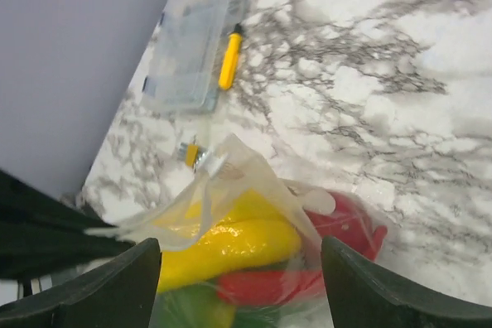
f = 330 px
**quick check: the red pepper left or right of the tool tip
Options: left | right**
right

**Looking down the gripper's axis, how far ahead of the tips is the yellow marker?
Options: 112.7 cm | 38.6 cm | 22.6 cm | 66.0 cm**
38.6 cm

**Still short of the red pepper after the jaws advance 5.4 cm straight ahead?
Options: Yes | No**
Yes

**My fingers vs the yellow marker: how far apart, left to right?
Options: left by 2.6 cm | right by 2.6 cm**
left by 2.6 cm

